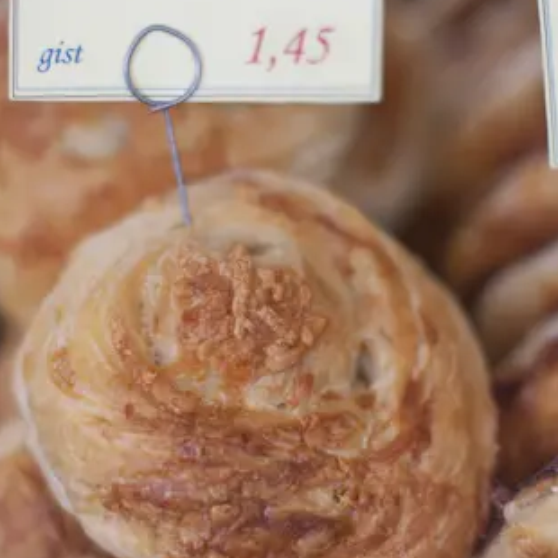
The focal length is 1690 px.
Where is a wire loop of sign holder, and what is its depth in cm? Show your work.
Location: (166, 101)
Endpoints: (155, 22), (186, 224)
Span in pixels = sqrt((186 - 155)^2 + (224 - 22)^2) = 204 px
Real span: about 4.1 cm
Distance = focal length * real span / span in pixels = 1690 * 4.1 / 204 = 34.0 cm
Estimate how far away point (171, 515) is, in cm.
33.1
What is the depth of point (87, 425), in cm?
33.2
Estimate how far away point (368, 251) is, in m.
0.36
